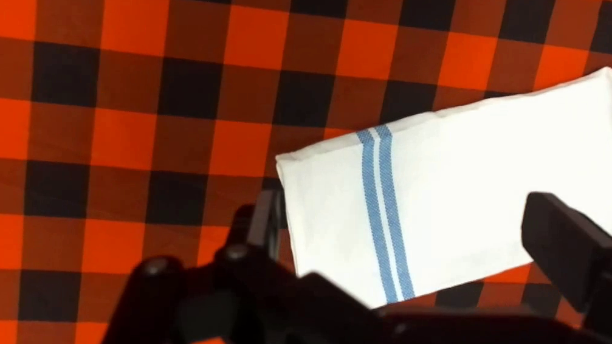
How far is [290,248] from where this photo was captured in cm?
35.0

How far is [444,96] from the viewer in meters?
0.339

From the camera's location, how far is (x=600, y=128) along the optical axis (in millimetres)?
362

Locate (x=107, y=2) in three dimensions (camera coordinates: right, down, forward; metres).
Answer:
(-0.130, -0.112, 0.291)

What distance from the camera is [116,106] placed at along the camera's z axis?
12.09 inches

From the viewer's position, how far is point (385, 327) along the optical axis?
8.4 cm

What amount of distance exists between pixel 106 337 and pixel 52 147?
0.860ft

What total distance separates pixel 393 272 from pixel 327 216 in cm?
7.6

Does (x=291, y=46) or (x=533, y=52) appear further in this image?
(x=533, y=52)

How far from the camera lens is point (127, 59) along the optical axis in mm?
301

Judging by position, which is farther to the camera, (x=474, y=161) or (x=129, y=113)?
(x=474, y=161)

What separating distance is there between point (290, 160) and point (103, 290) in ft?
0.556

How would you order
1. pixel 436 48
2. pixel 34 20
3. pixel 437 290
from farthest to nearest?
pixel 437 290
pixel 436 48
pixel 34 20

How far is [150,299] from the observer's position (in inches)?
3.84

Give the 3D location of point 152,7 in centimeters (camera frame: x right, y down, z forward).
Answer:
(-10.2, -11.0, 29.5)

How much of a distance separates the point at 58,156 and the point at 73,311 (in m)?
0.118

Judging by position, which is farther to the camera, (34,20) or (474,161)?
(474,161)

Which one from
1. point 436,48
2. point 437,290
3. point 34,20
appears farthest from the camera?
point 437,290

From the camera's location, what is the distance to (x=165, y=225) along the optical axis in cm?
33.2

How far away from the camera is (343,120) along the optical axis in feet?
1.089

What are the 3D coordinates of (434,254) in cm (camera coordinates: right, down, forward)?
(10.6, 6.8, 36.7)

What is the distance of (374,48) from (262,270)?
0.816 ft

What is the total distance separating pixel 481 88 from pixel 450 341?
294mm
